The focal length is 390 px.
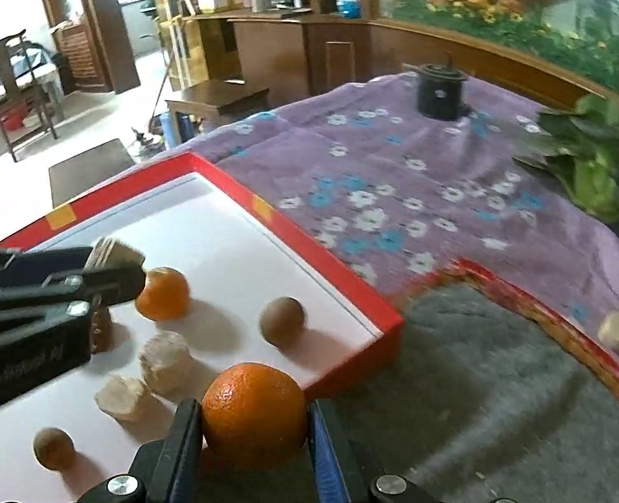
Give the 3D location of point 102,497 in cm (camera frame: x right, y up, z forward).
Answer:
(-4.1, -4.9, 5.9)

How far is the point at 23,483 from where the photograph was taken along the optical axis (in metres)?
0.133

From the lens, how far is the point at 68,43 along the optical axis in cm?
317.5

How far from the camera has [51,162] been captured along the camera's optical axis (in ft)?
7.103

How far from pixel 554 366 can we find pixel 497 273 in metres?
0.080

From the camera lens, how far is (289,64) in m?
1.458

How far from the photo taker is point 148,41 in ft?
12.331

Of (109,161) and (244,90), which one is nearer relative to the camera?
(109,161)

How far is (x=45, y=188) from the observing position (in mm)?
1887

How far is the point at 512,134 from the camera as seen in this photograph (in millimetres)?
446

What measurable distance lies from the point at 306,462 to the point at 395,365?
2.79 inches

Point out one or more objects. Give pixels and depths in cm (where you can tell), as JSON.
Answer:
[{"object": "grey felt mat", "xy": [529, 432], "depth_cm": 16.5}, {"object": "red-rimmed white tray", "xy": [371, 334]}, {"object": "orange", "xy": [255, 422], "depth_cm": 10.0}, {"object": "black cup", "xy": [440, 92], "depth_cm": 44.4}]

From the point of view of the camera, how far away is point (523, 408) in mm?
173

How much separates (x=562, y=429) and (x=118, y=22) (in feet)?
12.888

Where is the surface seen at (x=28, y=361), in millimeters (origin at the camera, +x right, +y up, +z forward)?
(-68, -25, 74)

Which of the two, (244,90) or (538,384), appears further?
(244,90)

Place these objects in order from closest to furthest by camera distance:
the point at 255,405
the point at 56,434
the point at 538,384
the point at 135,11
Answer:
the point at 255,405 < the point at 56,434 < the point at 538,384 < the point at 135,11

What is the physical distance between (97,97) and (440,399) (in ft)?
12.970
